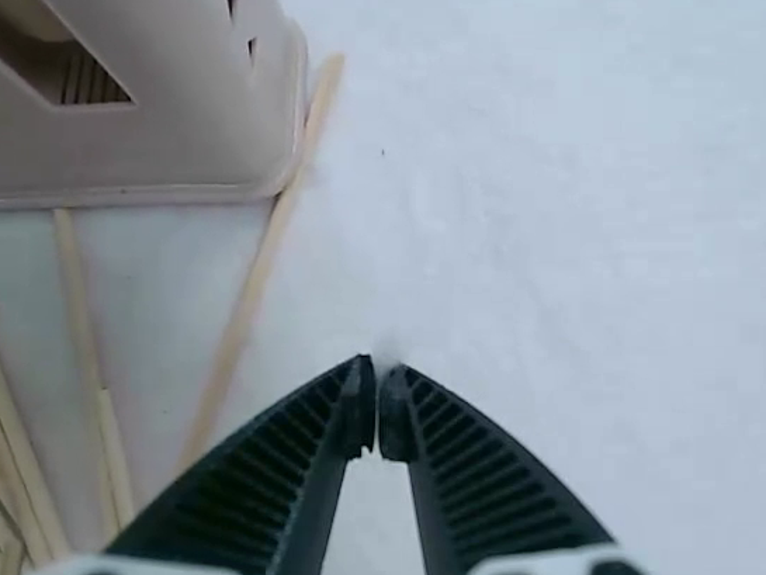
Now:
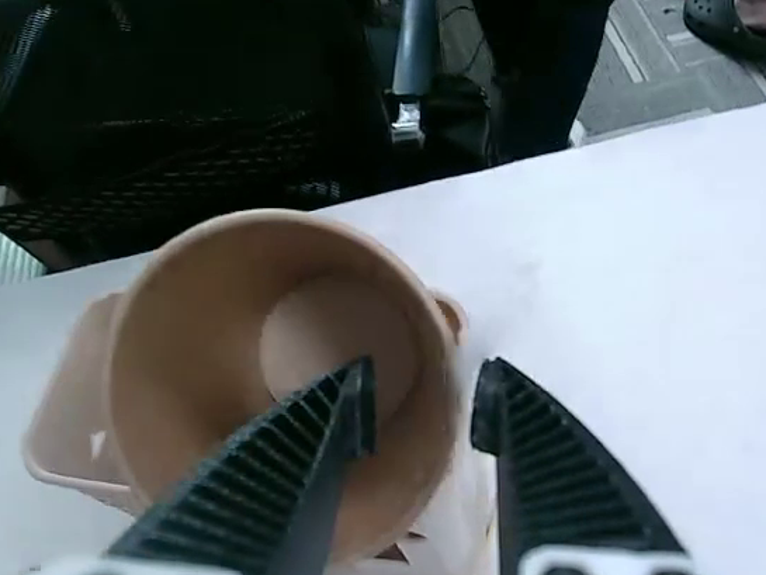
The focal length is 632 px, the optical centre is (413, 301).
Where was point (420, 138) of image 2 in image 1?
out of view
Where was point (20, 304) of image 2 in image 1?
out of view
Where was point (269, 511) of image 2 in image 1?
on the gripper
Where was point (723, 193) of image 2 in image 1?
out of view
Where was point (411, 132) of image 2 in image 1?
out of view
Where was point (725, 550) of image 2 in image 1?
[654, 106]
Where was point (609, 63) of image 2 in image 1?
out of view
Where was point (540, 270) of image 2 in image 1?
out of view
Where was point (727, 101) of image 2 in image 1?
out of view
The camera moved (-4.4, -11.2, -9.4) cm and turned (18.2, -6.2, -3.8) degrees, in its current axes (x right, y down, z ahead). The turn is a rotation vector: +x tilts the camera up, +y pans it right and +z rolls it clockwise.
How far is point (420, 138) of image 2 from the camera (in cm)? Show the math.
In image 1: out of view, so can't triangulate
Depth by eye ≈ 59.6 cm
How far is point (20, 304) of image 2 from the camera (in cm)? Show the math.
In image 1: out of view, so can't triangulate
Depth by eye ≈ 45.0 cm
